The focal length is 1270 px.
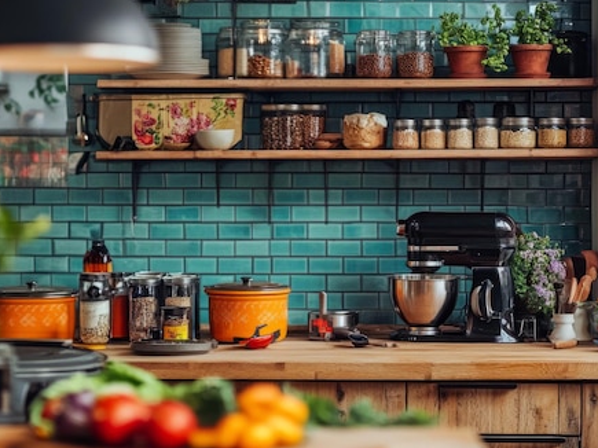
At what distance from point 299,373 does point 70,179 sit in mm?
1559

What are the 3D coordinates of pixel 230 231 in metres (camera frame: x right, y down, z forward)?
(-0.30, 0.03, 5.49)

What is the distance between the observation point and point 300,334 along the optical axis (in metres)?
5.34

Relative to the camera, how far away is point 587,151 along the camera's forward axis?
17.1 feet

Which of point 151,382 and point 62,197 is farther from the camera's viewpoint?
point 62,197

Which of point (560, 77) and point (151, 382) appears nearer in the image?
point (151, 382)

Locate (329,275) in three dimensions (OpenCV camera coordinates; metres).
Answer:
(0.13, 0.22, 5.48)

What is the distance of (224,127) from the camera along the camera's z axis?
530 centimetres

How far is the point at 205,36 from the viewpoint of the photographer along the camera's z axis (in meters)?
5.45

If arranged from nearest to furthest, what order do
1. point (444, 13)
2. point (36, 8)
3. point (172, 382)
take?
point (36, 8) → point (172, 382) → point (444, 13)

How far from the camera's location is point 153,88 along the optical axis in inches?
216

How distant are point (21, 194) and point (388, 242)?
63.0 inches

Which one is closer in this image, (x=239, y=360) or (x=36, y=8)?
(x=36, y=8)

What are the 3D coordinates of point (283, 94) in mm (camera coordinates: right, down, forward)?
(-65, -559, 5467)

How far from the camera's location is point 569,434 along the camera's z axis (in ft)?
14.9

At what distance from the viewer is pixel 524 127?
5.17 m

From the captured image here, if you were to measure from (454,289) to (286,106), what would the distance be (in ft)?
3.32

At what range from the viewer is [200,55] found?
208 inches

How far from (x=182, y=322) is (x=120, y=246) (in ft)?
2.46

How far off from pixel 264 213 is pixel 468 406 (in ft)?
4.55

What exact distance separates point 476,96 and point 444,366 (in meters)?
1.44

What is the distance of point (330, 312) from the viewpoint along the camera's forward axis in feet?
17.0

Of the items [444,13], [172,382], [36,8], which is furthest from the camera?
[444,13]
